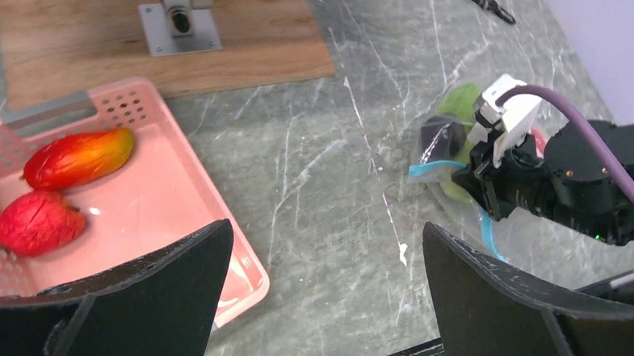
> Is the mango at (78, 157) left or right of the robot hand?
Left, judging by the image.
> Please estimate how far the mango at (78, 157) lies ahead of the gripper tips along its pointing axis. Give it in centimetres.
18.6 cm forward.
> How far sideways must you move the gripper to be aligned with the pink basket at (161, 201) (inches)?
Estimate: 8.7 in to the left.
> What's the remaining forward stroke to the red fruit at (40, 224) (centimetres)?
Approx. 10.6 cm.
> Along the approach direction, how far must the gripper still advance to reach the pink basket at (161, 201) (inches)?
7.0 in more.
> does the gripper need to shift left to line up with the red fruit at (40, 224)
Yes.
